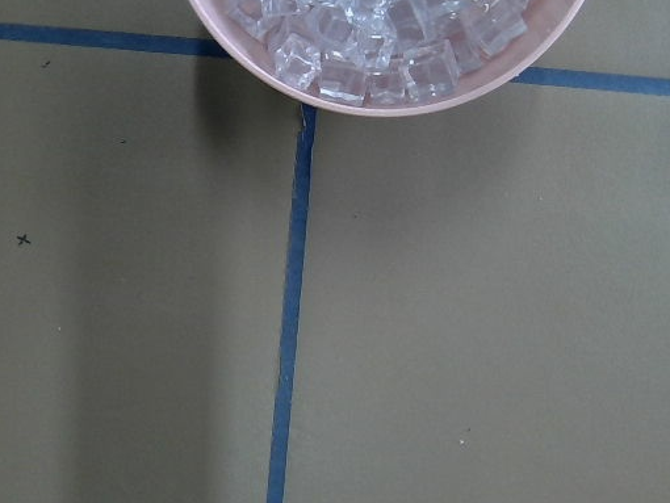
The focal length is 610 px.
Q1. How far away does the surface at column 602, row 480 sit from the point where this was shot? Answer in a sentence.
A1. From the lens, the surface at column 602, row 480 is about 389 millimeters away.

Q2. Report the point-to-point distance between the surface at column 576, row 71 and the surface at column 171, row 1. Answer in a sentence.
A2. The vector from the surface at column 576, row 71 to the surface at column 171, row 1 has a length of 248 millimeters.

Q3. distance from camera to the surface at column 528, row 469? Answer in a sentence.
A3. The surface at column 528, row 469 is at a depth of 387 millimeters.

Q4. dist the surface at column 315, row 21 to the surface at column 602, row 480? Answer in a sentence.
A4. As the crow flies, the surface at column 315, row 21 to the surface at column 602, row 480 is 325 millimeters.

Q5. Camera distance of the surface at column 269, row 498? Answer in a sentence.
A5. Along the camera's viewing axis, the surface at column 269, row 498 is 382 millimeters out.

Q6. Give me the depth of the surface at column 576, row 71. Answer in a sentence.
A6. The surface at column 576, row 71 lies at roughly 371 millimeters from the camera.

